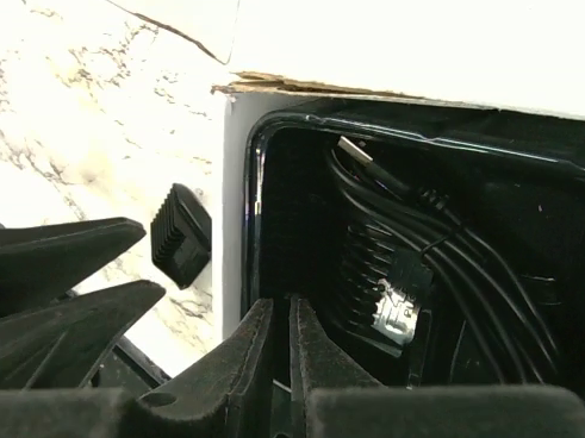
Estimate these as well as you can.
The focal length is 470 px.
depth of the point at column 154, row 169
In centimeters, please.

The range from the camera to the point at column 154, row 169 is 27.4 centimeters.

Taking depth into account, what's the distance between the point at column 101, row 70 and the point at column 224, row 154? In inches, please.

distance from the point at column 101, row 70 to the point at column 224, row 154 is roughly 7.2 inches

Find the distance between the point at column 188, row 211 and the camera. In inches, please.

The point at column 188, row 211 sits 10.0 inches from the camera.

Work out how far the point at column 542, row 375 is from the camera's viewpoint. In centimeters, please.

From the viewpoint of this photo, the point at column 542, row 375 is 12.4 centimeters away.

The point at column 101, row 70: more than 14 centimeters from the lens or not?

yes

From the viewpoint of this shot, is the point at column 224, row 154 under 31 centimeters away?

yes

